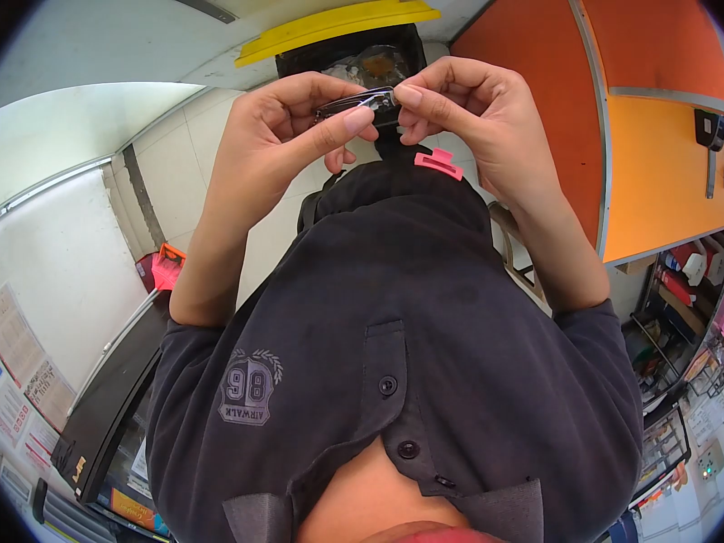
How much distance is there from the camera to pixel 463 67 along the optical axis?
0.391 feet

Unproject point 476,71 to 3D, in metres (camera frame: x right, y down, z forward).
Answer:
(0.064, -0.115, 0.118)

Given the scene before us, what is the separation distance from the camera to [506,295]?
0.180 meters

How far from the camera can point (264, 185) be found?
135mm

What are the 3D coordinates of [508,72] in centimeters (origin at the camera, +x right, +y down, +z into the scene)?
(8.3, -11.5, 11.2)

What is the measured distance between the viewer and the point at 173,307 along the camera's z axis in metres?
0.251

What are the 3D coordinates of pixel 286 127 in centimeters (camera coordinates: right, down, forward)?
(-4.8, -8.9, 15.1)

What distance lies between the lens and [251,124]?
0.409 ft

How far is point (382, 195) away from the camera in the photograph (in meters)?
0.325

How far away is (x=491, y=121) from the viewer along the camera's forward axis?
125 mm

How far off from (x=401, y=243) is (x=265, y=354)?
0.140 meters

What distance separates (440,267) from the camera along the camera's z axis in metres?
0.204

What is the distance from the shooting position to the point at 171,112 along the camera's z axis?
1.003 metres
